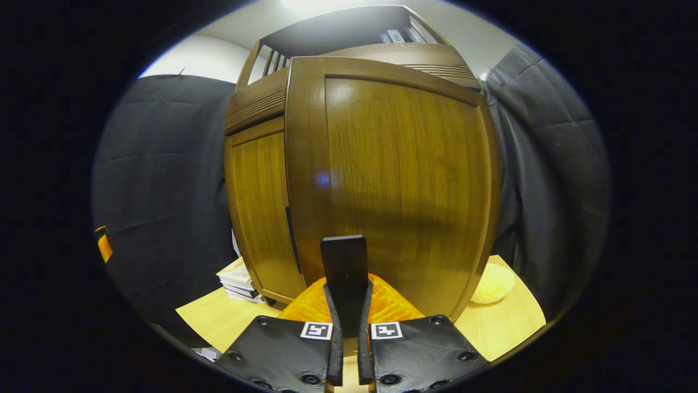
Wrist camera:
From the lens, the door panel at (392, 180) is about 5.7 inches away.
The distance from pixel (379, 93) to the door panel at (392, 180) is 3.7 inches.
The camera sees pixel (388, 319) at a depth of 2.9 inches.
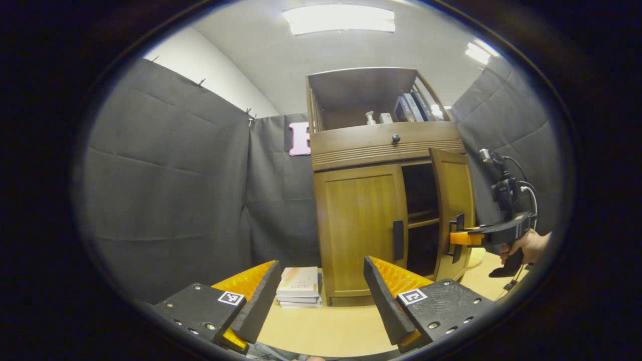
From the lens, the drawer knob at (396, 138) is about 19.3 inches away.
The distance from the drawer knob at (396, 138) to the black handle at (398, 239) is 15.2 inches.
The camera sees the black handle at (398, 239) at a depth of 17.5 inches.
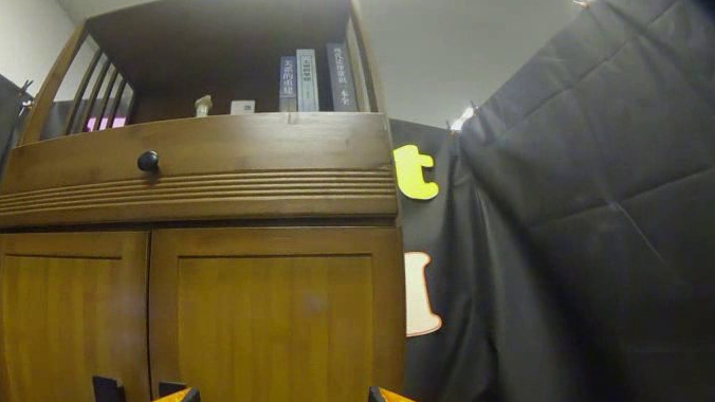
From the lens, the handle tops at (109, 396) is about 9.1 inches away.
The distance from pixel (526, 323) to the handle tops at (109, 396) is 38.9 inches.
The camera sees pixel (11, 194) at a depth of 11.7 inches.
